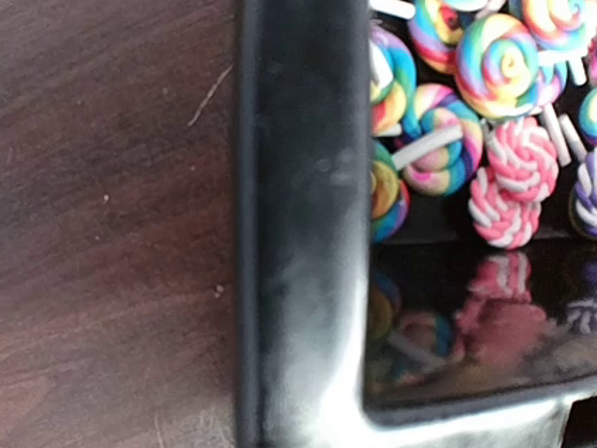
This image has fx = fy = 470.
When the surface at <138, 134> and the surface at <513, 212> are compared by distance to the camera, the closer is the surface at <513, 212>.
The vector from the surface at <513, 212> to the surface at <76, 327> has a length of 5.9in.
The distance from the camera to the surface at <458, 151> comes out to 4.9in.
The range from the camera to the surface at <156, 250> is 6.1in.
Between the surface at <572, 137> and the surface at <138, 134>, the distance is 5.6in.
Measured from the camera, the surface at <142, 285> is 6.1in away.
